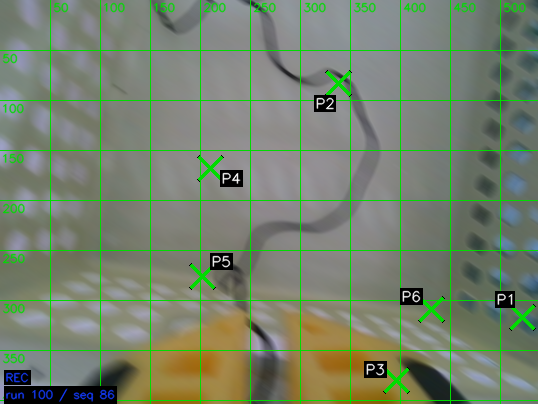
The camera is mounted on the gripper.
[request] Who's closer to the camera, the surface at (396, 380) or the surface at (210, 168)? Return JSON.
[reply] {"estimate": "surface at (396, 380)"}
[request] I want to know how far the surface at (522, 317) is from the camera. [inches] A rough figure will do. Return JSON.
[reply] {"estimate_in": 5}
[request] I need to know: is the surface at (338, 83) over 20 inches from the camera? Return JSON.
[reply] {"estimate": false}
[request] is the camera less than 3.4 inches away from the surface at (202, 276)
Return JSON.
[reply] {"estimate": false}
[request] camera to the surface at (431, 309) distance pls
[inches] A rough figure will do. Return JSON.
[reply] {"estimate_in": 7}
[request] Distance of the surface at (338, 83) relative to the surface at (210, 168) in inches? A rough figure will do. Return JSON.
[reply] {"estimate_in": 3}
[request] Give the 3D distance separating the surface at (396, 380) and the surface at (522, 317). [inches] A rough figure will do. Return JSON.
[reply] {"estimate_in": 5}
